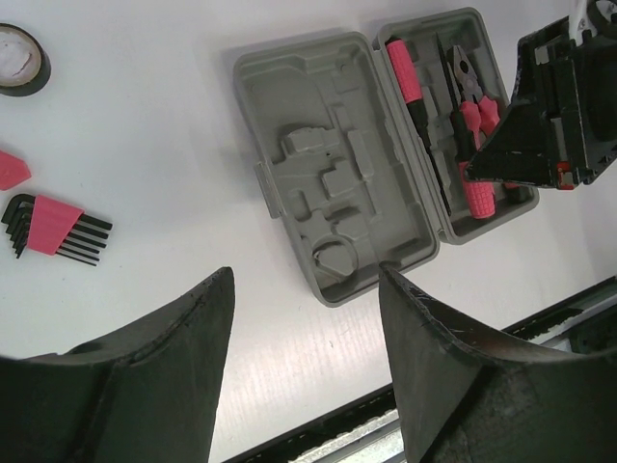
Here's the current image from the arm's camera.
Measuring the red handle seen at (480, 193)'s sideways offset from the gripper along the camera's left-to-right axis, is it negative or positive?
positive
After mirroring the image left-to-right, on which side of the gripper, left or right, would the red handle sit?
left
